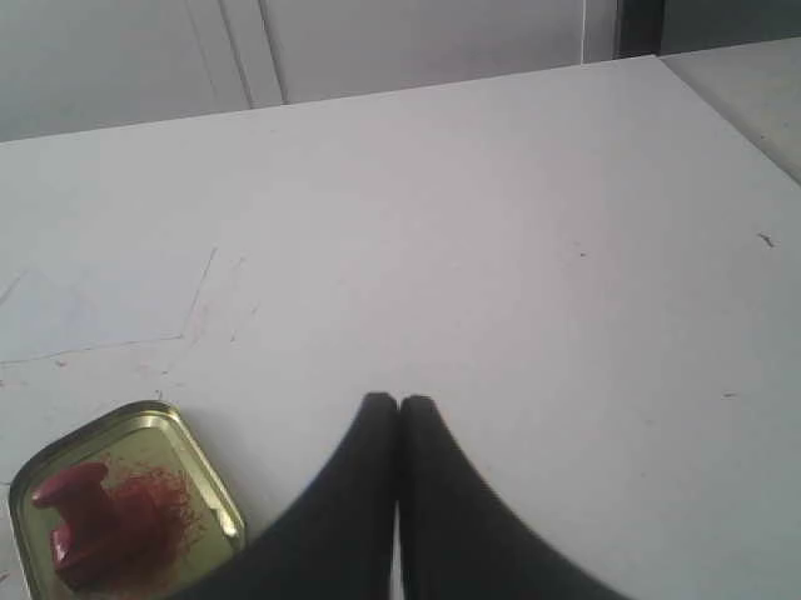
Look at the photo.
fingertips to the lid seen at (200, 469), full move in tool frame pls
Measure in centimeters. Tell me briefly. Shift 9.7 cm left, 13.0 cm down and 15.8 cm forward.
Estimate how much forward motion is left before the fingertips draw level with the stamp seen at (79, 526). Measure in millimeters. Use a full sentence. Ignoring sideways offset, the stamp seen at (79, 526) is ahead of the fingertips along the approach axis by 110 mm.
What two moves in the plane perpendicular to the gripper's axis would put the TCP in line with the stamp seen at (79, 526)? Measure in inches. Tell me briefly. Move 5.3 in left and 4.8 in down.
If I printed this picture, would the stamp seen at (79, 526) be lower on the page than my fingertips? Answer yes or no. Yes.
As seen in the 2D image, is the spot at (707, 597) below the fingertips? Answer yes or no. Yes.
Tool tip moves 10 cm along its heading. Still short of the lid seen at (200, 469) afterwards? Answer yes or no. yes
